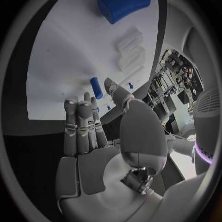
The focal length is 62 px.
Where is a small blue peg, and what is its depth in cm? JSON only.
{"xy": [95, 86], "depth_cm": 11.8}
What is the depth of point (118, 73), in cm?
16.2
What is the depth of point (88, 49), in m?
0.080
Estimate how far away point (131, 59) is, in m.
0.134
